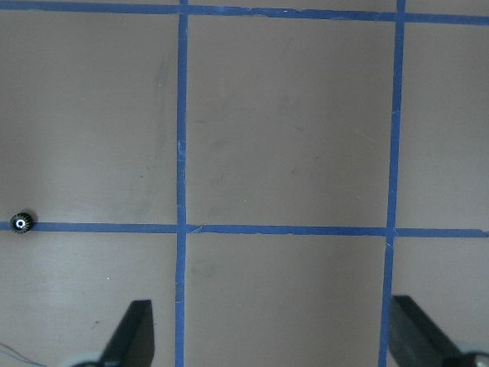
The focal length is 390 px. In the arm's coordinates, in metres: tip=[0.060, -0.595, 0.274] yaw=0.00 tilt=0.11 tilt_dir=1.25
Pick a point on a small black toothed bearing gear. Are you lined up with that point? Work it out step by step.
Small black toothed bearing gear: at (22, 222)
Going straight down, the gripper lands at: (243, 216)
Gap right in the picture ≈ -0.242 m
Gap up in the picture ≈ 0.000 m
Picture right, in the arm's axes = (cos(yaw), sin(yaw)) = (cos(0.00), sin(0.00)) = (1.000, 0.000)
Picture up, in the arm's axes = (-sin(yaw), cos(yaw)) = (0.000, 1.000)
Move = gap right × picture right + gap up × picture up = -0.242 × (1.000, 0.000) + 0.000 × (0.000, 1.000) = (-0.242, 0.000) m
Target = tip + move = (0.060, -0.595) + (-0.242, 0.000) = (-0.182, -0.595) m
Distance to move = √((-0.242)² + 0.000²) = 0.242 m
Lined up (within 0.02 m)? 0.242 ≥ 0.02, so no
